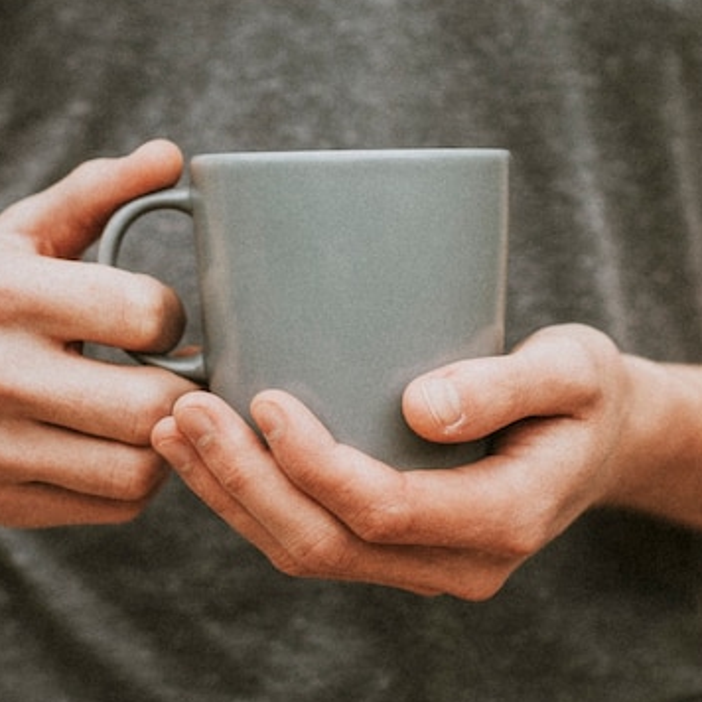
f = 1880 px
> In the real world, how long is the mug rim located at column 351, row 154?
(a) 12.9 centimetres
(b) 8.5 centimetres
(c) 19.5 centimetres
b
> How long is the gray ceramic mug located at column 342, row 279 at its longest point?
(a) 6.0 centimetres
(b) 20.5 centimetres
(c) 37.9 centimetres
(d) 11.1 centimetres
d
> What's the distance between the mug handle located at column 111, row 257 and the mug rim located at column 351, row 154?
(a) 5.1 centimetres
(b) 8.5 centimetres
b
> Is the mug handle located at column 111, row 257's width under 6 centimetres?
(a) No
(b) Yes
b
